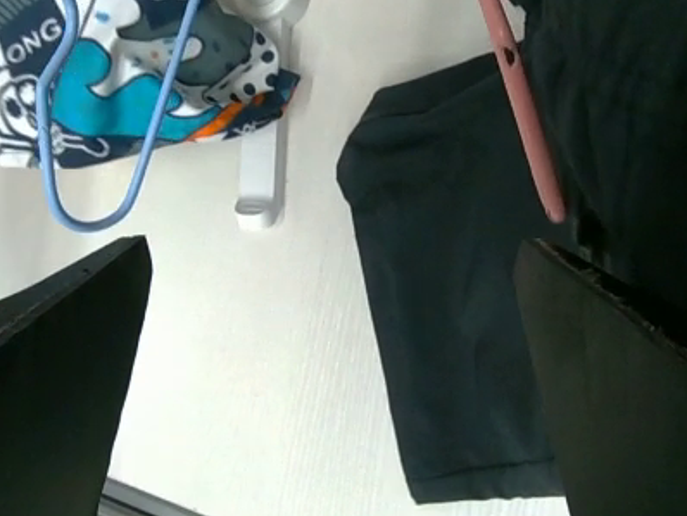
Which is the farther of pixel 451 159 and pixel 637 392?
pixel 451 159

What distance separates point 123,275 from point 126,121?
321 mm

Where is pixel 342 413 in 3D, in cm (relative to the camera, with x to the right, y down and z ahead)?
(0.2, 10.9, 49.4)

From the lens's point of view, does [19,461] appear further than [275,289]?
No

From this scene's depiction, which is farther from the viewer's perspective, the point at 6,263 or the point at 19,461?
the point at 6,263

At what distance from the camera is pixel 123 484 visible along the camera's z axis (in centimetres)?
55.2

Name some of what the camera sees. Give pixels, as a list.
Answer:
- thin pink hanger (489, 9)

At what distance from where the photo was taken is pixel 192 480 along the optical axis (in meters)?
0.545

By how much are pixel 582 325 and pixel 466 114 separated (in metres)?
0.324

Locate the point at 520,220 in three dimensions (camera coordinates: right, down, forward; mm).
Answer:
(113, -26, 414)

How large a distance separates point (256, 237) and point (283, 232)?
0.025 metres

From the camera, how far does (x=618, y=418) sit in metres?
0.103

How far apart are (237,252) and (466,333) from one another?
0.193 meters

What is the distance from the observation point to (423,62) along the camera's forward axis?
46.8cm

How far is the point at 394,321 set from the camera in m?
0.457

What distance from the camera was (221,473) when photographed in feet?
1.752

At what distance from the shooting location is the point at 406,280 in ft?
1.479

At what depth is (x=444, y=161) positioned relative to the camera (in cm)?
43.2
